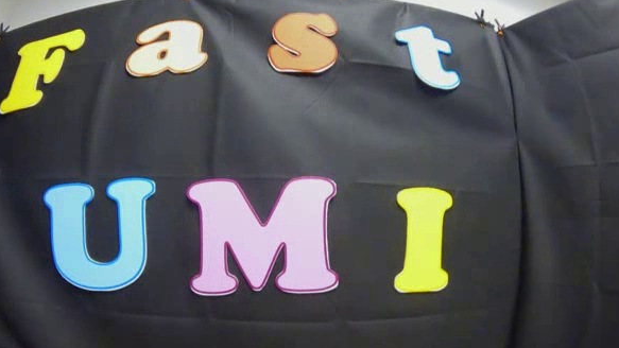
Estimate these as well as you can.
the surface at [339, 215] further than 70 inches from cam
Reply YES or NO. NO
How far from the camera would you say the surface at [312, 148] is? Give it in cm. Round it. approx. 89 centimetres
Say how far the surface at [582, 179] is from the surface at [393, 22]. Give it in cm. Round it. approx. 80 centimetres
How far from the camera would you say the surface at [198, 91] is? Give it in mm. approx. 877 millimetres
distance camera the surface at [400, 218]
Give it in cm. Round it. approx. 88 centimetres
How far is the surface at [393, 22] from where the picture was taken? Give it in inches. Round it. approx. 41 inches
